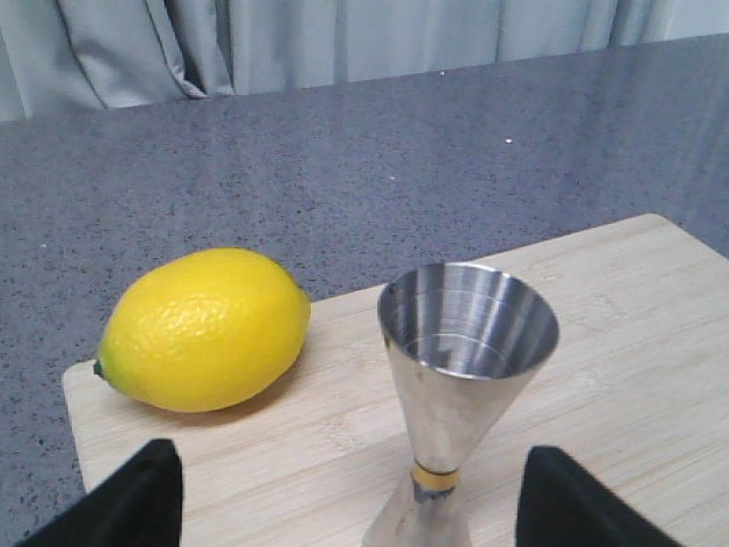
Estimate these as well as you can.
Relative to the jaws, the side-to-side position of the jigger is 1 inch right.
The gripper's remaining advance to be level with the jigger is 2 inches.
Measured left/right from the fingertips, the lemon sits 2 inches left.
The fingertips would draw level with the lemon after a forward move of 6 inches.
